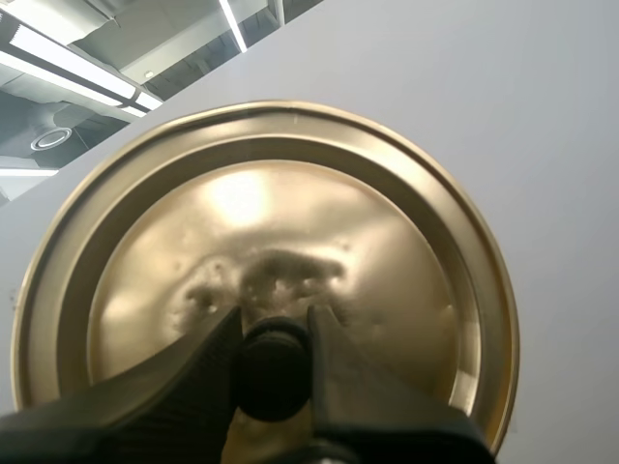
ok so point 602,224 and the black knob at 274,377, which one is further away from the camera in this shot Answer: point 602,224
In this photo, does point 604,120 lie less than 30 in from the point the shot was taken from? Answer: Yes
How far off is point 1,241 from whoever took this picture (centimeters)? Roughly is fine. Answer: 37
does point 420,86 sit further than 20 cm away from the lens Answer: Yes
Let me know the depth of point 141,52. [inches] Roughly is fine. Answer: 49
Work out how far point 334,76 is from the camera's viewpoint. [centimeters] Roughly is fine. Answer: 38
